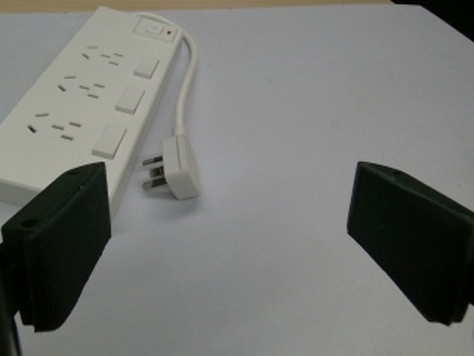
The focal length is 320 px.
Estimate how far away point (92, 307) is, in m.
0.174
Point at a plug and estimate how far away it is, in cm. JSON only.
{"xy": [175, 175], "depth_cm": 20.0}
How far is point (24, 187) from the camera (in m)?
0.183
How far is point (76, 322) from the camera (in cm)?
16.8
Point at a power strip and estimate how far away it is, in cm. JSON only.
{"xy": [76, 123], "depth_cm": 21.6}
